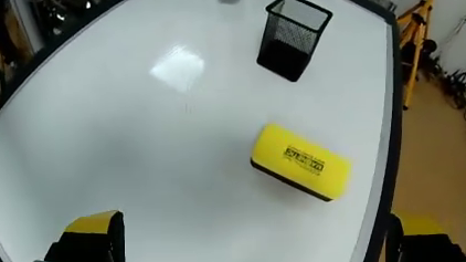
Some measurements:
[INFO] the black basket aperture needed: 0.072 metres.
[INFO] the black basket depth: 0.302 metres.
